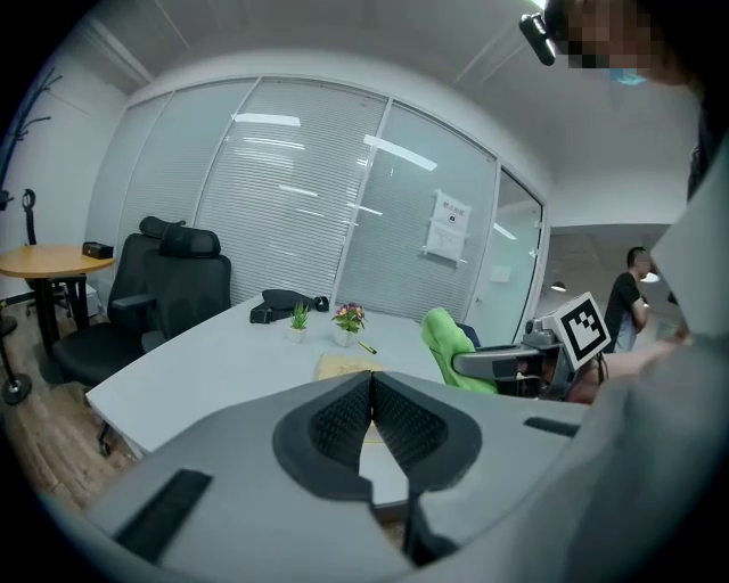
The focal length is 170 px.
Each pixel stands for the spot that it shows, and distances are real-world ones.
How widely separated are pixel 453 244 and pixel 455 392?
1.31m

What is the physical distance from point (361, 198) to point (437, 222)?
0.56 m

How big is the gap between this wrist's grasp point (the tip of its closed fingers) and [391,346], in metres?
0.59

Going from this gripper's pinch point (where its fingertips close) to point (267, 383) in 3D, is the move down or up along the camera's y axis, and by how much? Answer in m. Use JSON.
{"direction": "down", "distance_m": 0.144}

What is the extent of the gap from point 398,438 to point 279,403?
6.5 centimetres

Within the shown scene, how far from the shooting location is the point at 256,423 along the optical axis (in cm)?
4.7

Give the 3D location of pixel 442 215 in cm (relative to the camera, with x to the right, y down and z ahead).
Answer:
(54.3, -53.2, 112.4)

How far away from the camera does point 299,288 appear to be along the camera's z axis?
3.382 feet

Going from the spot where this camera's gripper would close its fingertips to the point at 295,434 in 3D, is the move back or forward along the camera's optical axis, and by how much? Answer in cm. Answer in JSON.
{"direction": "back", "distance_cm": 6.5}

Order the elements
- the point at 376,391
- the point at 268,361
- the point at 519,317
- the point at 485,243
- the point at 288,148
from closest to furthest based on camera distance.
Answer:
1. the point at 376,391
2. the point at 268,361
3. the point at 288,148
4. the point at 485,243
5. the point at 519,317

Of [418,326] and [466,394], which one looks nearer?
[466,394]

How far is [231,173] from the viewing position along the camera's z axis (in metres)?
0.82

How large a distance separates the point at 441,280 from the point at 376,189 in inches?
31.10

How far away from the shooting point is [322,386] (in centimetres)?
8.3

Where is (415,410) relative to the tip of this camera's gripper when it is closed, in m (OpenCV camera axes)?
(0.014, 0.001, -0.044)

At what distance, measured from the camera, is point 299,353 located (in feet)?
1.50

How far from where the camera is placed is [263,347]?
0.42 metres

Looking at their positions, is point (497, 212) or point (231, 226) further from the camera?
point (497, 212)

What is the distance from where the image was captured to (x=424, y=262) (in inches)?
46.05

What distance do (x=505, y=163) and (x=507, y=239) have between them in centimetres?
75.7

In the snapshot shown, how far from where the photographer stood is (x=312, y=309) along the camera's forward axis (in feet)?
2.89

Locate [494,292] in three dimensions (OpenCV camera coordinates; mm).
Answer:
(1232, 25, 1434)

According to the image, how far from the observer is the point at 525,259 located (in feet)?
4.83

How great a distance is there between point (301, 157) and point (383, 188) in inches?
22.46

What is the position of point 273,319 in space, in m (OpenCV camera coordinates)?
(-0.356, 0.115, 0.605)

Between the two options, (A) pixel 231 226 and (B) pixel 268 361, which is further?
(A) pixel 231 226

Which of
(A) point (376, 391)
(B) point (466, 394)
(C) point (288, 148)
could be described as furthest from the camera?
(C) point (288, 148)
